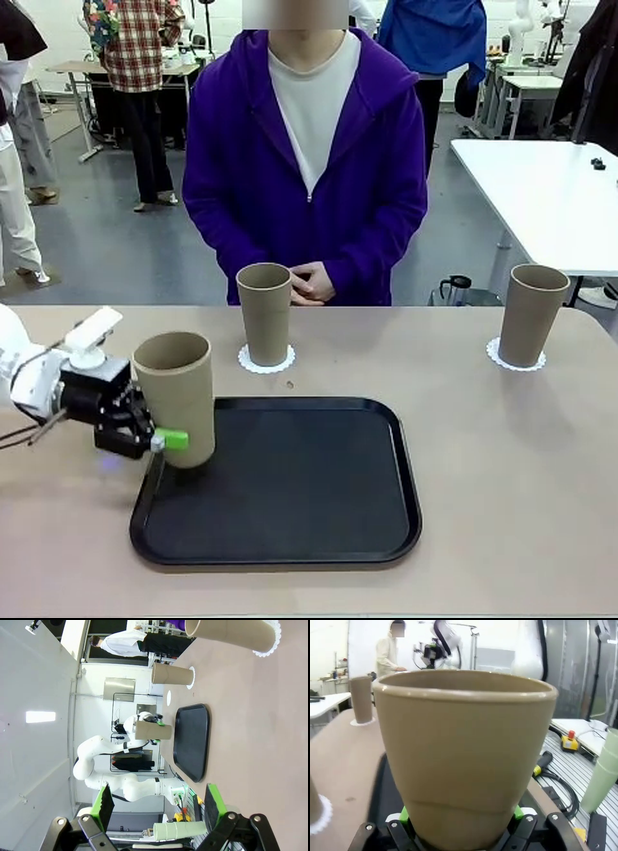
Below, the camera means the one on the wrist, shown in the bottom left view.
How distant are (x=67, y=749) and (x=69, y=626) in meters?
3.277

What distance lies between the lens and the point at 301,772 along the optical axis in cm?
19.3

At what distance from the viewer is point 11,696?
64.54 inches

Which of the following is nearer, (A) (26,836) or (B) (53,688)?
(A) (26,836)

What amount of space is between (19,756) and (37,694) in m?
1.051

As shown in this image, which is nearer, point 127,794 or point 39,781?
point 127,794

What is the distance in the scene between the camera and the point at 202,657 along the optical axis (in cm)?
56.0

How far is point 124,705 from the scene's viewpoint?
4301 mm

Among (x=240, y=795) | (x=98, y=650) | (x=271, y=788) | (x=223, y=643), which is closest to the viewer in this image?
(x=271, y=788)

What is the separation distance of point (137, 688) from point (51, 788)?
3112mm

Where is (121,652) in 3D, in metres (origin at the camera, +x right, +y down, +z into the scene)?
(-0.532, -1.337, 2.400)

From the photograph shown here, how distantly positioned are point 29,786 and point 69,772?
1.781m

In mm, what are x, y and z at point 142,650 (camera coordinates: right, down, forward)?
(-210, -1316, 2345)

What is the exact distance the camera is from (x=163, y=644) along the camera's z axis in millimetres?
2219

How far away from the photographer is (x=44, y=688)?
8.388 ft

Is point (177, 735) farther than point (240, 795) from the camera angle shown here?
Yes

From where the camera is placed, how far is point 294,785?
20.3 centimetres

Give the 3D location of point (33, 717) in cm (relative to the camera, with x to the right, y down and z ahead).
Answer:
(-194.5, -35.8, 225.7)

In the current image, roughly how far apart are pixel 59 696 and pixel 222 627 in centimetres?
375.1

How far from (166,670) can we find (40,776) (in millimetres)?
2922

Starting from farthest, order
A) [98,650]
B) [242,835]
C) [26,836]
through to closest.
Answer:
[98,650], [26,836], [242,835]

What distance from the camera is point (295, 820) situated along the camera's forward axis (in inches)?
7.31

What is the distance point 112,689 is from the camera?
4.233 metres
